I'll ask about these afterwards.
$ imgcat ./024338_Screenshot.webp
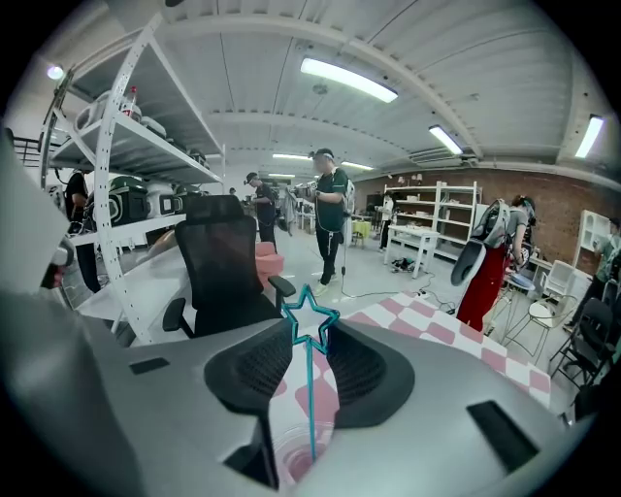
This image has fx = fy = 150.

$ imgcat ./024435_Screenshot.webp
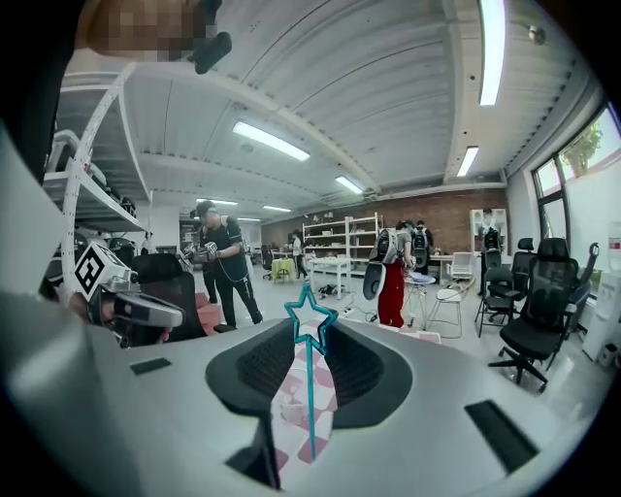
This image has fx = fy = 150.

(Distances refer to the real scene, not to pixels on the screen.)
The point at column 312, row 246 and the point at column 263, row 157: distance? That's roughly 3.61 m.
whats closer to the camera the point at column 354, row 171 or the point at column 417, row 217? The point at column 354, row 171 is closer.
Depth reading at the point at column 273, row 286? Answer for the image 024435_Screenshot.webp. It's roughly 3.95 m from the lens.
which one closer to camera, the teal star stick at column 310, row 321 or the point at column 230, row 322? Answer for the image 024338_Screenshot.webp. The nearer one is the point at column 230, row 322.
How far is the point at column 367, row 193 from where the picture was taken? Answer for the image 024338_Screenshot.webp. I'd estimate 5.32 m.
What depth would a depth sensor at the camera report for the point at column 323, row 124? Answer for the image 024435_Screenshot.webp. Around 1.80 m.
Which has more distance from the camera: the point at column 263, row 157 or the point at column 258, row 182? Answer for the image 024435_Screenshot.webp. The point at column 258, row 182, by depth.
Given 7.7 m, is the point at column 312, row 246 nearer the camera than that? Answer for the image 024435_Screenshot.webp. Yes.
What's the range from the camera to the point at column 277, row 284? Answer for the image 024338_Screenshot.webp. Close to 0.79 m.
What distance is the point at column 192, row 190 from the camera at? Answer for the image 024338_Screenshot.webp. About 1.12 m.
